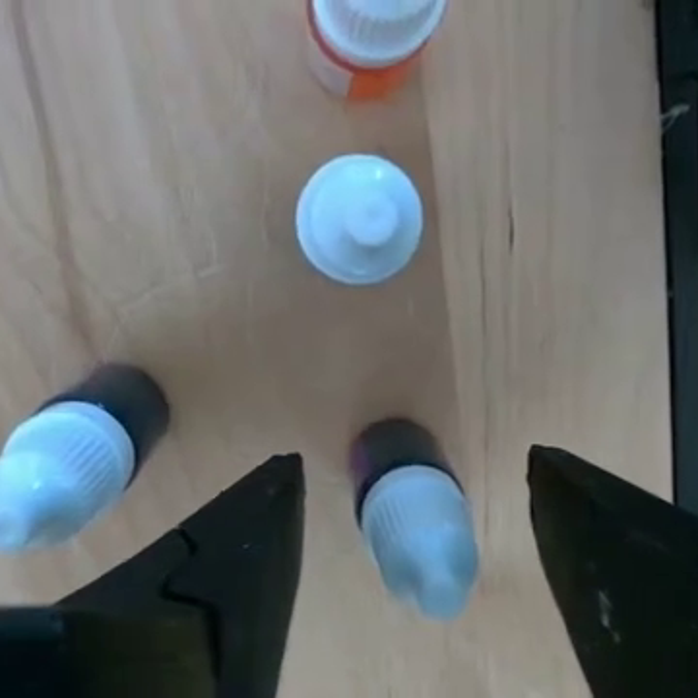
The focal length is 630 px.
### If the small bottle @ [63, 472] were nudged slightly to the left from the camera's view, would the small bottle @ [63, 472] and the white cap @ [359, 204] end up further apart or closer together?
Further apart

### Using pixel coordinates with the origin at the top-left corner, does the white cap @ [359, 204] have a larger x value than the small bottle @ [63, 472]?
Yes

